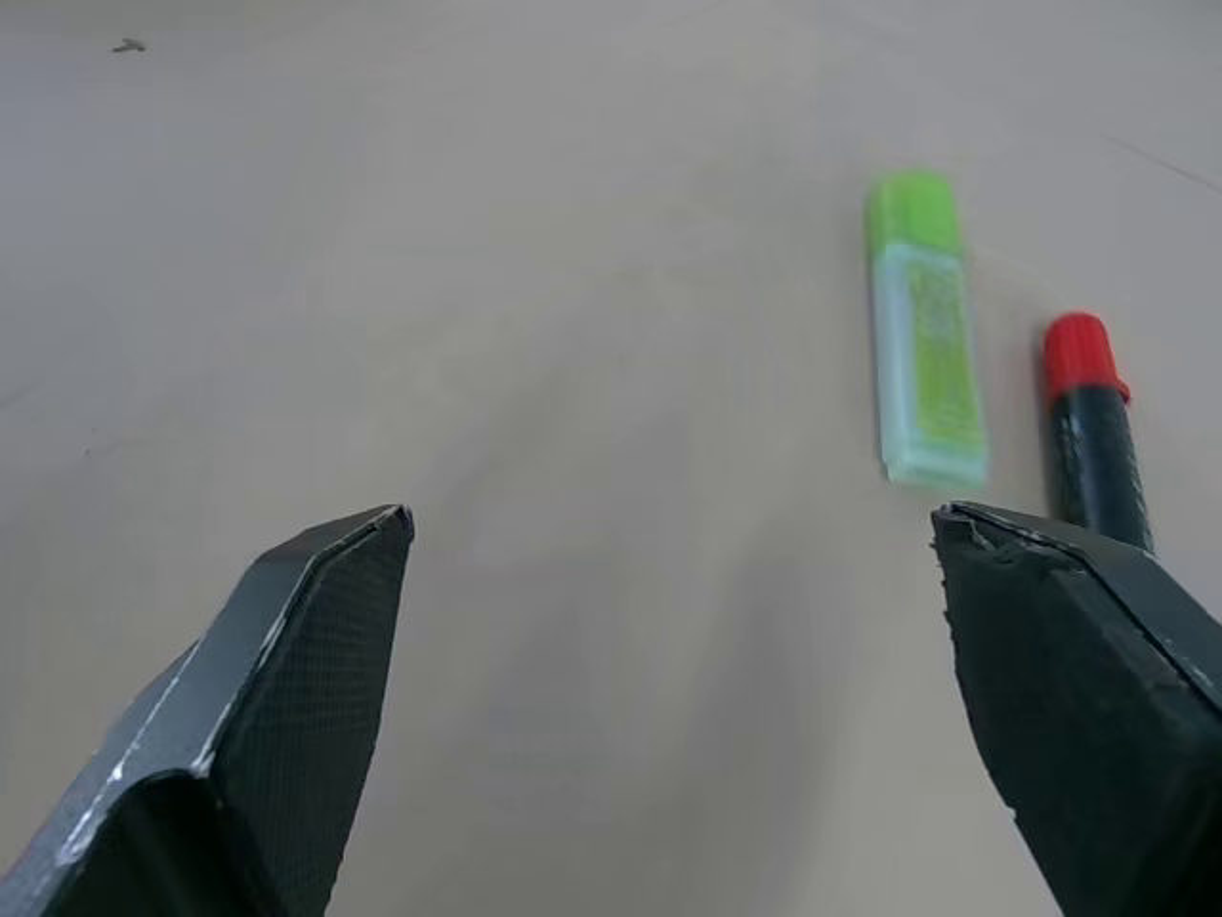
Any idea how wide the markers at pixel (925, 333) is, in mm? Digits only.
27

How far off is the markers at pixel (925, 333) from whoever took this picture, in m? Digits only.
0.217

